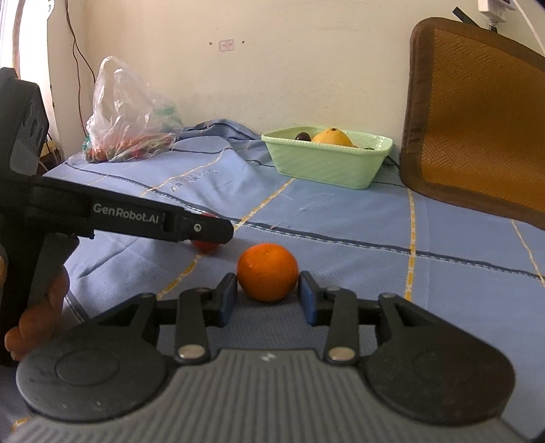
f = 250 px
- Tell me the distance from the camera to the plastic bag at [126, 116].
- Approximately 0.44 m.
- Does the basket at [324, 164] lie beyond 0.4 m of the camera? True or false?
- False.
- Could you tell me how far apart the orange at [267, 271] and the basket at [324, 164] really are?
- Approximately 0.21 m.
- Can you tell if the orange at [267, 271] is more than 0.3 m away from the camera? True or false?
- False.
